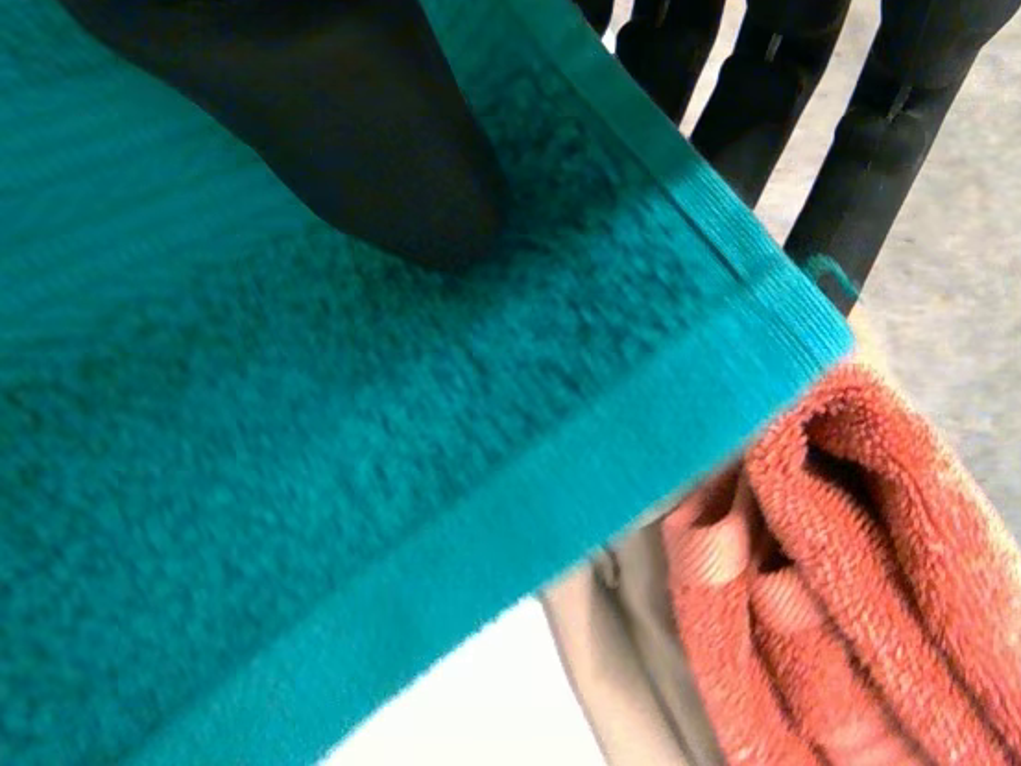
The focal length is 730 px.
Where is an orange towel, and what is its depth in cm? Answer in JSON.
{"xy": [868, 621], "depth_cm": 16.5}
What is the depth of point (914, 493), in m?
0.163
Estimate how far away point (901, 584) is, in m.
0.167
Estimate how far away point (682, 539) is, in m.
0.183
